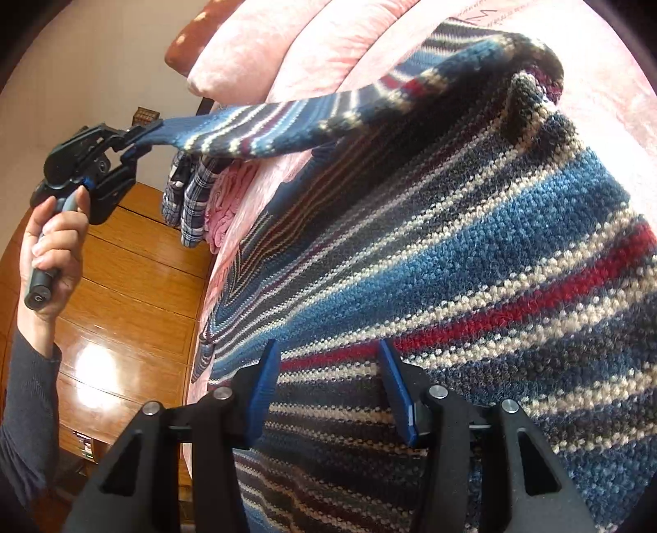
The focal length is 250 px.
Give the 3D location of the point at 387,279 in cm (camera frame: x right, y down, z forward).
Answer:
(3.3, 0.1, 13.9)

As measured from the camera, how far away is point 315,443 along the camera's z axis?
0.451 ft

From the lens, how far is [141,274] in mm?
1655

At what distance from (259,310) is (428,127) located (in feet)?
0.826

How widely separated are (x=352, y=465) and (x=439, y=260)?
117 millimetres

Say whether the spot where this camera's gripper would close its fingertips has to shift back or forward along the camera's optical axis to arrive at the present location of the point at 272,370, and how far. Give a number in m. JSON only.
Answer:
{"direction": "back", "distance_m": 0.032}

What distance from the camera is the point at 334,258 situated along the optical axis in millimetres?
193

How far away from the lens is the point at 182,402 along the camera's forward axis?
148.4 centimetres

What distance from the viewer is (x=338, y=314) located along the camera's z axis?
0.543ft

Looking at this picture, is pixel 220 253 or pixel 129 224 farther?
pixel 129 224

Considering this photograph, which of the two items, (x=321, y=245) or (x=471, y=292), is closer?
(x=471, y=292)

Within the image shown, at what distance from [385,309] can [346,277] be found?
4.7 cm

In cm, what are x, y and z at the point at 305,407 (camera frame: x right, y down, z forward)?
(-1.6, 9.0, 16.0)

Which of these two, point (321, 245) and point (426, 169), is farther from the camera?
point (321, 245)

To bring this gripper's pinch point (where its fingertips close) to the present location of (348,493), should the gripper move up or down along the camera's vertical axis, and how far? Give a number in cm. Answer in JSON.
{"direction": "down", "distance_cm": 8.1}

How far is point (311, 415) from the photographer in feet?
0.497

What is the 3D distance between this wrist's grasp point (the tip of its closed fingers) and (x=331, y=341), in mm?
34

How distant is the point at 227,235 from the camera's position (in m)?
0.855

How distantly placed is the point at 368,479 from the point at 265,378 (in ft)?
0.259

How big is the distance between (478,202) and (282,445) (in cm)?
20.9

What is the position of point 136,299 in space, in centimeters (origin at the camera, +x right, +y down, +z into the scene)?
(-150.8, 15.9, 155.7)

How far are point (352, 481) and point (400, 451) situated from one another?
0.038 metres

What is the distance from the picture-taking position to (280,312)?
250 millimetres

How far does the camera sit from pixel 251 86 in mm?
425

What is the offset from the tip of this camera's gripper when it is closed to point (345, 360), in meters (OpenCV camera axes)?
(0.009, 0.012, 0.016)

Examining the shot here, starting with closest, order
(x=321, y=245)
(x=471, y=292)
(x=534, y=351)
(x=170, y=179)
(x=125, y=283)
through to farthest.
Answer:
(x=534, y=351), (x=471, y=292), (x=321, y=245), (x=170, y=179), (x=125, y=283)

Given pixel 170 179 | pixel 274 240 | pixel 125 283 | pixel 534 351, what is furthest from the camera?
pixel 125 283
